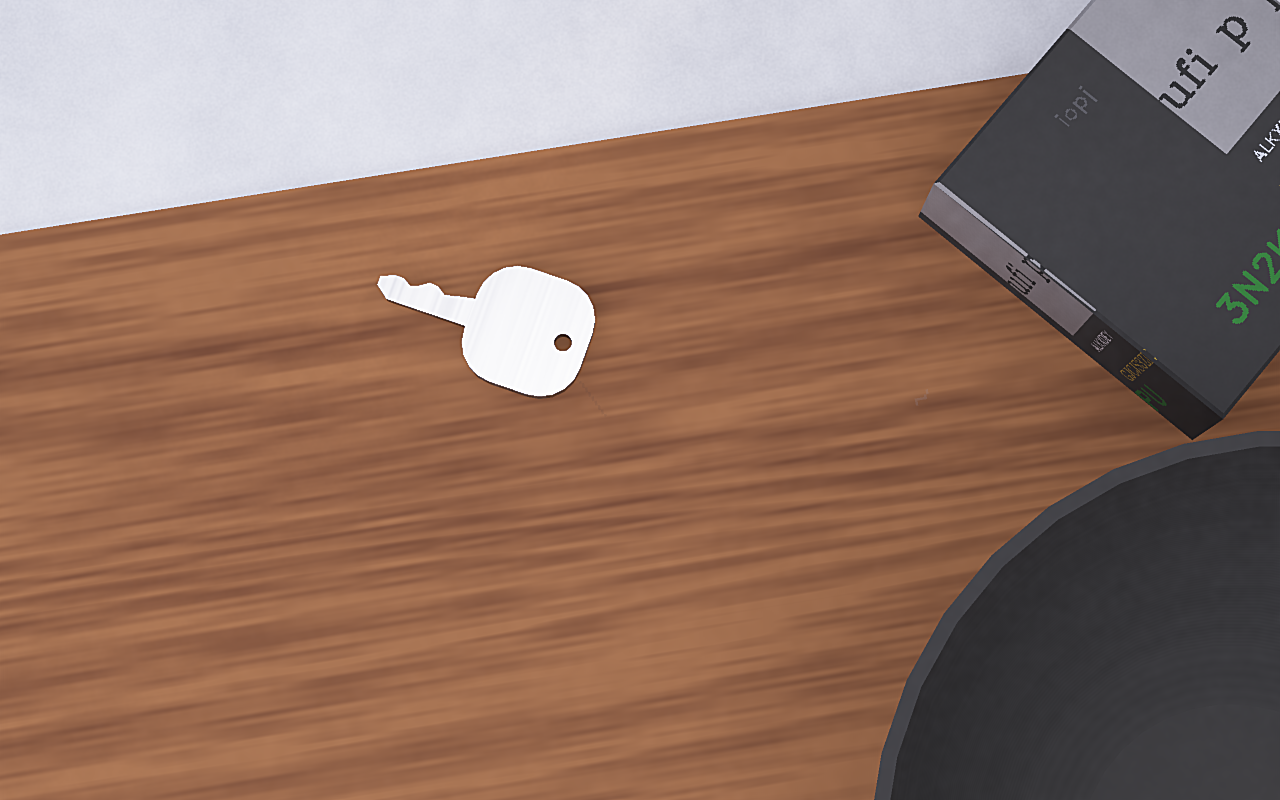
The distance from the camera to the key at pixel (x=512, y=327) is 20.5 inches.
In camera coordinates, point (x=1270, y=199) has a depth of 19.7 inches.
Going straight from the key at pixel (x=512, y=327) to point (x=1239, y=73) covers 6.4 inches.
